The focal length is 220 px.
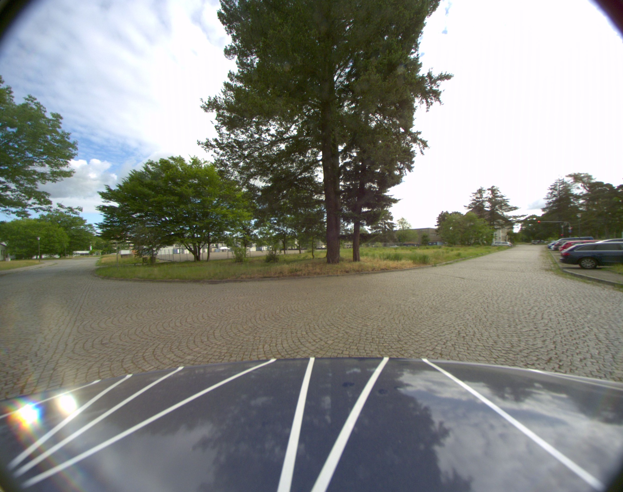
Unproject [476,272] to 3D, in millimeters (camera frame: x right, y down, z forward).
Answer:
(9475, 1393, 12624)

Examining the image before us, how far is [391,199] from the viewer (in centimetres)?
1359

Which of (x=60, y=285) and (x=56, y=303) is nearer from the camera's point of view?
(x=56, y=303)

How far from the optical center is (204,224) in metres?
22.0

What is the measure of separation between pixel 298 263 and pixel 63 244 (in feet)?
329

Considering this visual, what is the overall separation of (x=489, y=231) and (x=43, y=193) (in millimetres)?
80769

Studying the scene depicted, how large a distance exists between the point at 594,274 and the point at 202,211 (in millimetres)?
29218

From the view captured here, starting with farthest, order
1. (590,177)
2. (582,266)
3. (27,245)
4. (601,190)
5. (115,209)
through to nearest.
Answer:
1. (27,245)
2. (590,177)
3. (601,190)
4. (115,209)
5. (582,266)

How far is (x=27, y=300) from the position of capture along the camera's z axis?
8.46m

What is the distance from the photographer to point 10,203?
66.4 ft

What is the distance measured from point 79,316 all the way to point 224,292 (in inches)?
158

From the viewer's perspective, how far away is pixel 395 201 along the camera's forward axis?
13.4m

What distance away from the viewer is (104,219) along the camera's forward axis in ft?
65.1

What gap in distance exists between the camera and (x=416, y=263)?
16.1 meters

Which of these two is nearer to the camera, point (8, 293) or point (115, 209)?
point (8, 293)

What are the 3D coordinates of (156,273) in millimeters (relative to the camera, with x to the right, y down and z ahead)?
(-9609, 1556, 13425)

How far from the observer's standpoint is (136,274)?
1429 cm

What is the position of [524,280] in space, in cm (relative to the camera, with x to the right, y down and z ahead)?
(931, 142, 963)

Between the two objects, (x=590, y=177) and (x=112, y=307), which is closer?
(x=112, y=307)

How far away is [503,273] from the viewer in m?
11.9

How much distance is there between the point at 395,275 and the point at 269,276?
23.6 feet

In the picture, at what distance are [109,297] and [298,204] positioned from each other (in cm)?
1146

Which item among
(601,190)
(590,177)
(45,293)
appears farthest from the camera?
(590,177)
